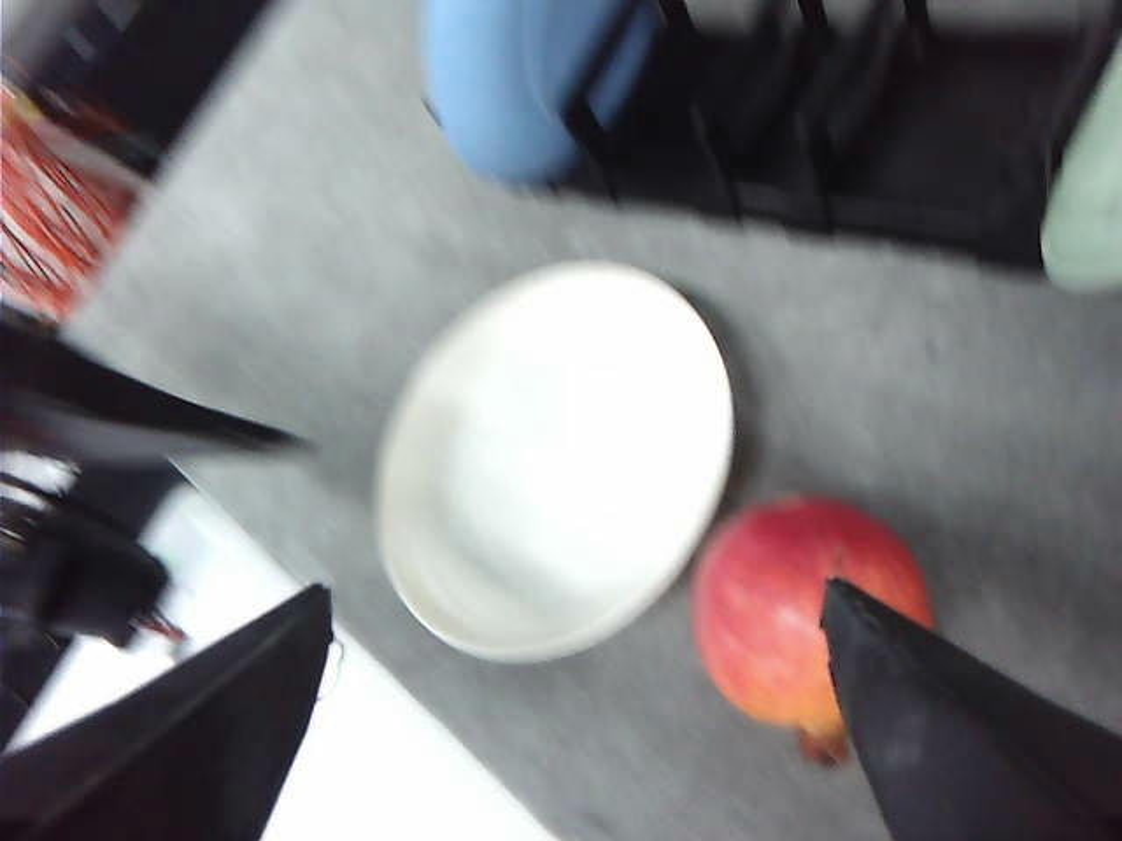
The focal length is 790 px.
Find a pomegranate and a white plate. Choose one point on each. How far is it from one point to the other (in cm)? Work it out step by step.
Pomegranate: at (768, 561), depth: about 26.2 cm
White plate: at (558, 442), depth: about 40.8 cm
Gap across the image: about 8.1 cm
Depth gap = 40.8 - 26.2 = 14.6 cm
Straight-line distance = sqrt(gap across the image^2 + depth gap^2) = sqrt(8.1^2 + 14.6^2) = 16.7 cm
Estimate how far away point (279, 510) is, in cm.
50.5
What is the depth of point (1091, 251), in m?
0.27
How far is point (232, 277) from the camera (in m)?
0.65
